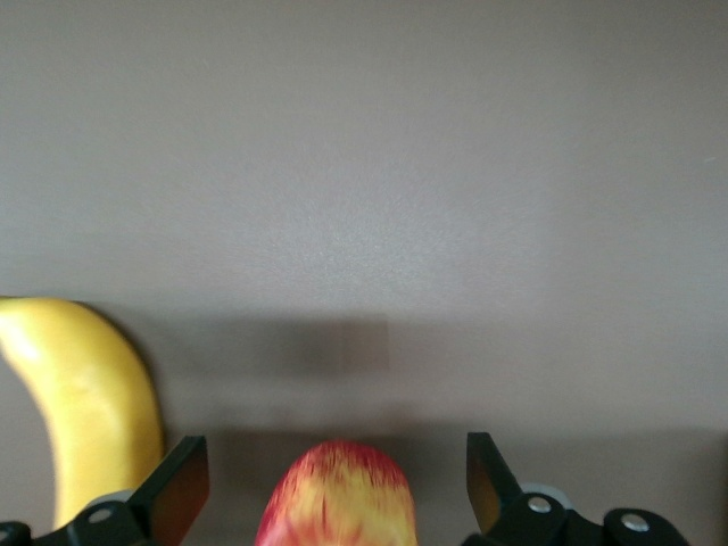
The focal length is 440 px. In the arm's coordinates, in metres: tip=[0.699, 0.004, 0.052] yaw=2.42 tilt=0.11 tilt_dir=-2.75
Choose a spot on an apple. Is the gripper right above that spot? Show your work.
Apple: pixel (338, 505)
Going straight down, the gripper lands at: (341, 403)
Gap right in the image ≈ -0.002 m
Gap up in the image ≈ -0.028 m
Image right, in the arm's axes = (cos(yaw), sin(yaw)) = (cos(2.42), sin(2.42)) = (-0.751, 0.661)
Image up, in the arm's axes = (-sin(yaw), cos(yaw)) = (-0.661, -0.751)
Move = gap right * image right + gap up * image up = -0.002 * (-0.751, 0.661) + (-0.028) * (-0.661, -0.751) = (0.020, 0.020) m
New position = tip + move = (0.699, 0.004) + (0.020, 0.020) = (0.719, 0.024) m
Distance to move = sqrt(0.020^2 + 0.020^2) = 0.028 m
Lined up (within 0.02 m)? 0.028 >= 0.02, so no
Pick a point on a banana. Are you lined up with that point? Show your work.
Banana: pixel (87, 398)
Going straight down, the gripper lands at: (341, 403)
Gap right in the image ≈ -0.110 m
Gap up in the image ≈ 0.013 m
Image right, in the arm's axes = (cos(yaw), sin(yaw)) = (cos(2.42), sin(2.42)) = (-0.751, 0.661)
Image up, in the arm's axes = (-sin(yaw), cos(yaw)) = (-0.661, -0.751)
Move = gap right * image right + gap up * image up = -0.110 * (-0.751, 0.661) + 0.013 * (-0.661, -0.751) = (0.074, -0.082) m
New position = tip + move = (0.699, 0.004) + (0.074, -0.082) = (0.773, -0.078) m
Distance to move = sqrt(0.074^2 + (-0.082)^2) = 0.110 m
Lined up (within 0.02 m)? 0.110 >= 0.02, so no
